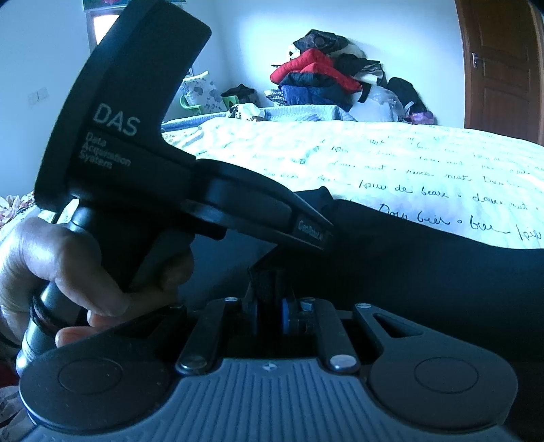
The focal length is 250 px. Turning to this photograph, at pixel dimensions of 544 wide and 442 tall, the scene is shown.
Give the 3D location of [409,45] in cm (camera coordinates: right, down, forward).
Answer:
(121.3, -161.4, 153.5)

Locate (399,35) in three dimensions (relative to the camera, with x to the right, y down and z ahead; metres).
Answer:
(1.132, -1.706, 1.529)

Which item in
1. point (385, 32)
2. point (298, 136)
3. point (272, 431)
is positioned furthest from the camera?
point (385, 32)

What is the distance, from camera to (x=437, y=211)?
20.9cm

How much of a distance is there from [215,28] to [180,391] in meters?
3.350

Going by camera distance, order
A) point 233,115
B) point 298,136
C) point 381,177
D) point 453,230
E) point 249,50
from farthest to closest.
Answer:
point 249,50 > point 233,115 > point 298,136 > point 381,177 > point 453,230

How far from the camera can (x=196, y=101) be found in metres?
2.202

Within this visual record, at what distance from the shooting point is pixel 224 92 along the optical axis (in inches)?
101.30

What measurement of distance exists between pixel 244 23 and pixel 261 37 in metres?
0.306

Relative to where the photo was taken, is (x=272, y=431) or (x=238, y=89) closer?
(x=272, y=431)

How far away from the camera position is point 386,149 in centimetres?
38.7

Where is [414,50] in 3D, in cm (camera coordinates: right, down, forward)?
(125.8, -156.3, 153.8)

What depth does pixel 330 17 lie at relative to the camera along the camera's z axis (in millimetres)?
1737

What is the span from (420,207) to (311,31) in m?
2.255

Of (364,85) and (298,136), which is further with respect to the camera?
(364,85)

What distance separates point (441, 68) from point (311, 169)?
2.239 m

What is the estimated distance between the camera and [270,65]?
2.322 m

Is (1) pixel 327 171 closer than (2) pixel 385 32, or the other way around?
(1) pixel 327 171

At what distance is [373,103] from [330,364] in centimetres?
205.7

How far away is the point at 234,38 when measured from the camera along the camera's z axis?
232.7cm

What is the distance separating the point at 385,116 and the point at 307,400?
6.719 ft

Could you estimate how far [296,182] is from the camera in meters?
0.320

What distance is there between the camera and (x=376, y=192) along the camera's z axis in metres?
0.265
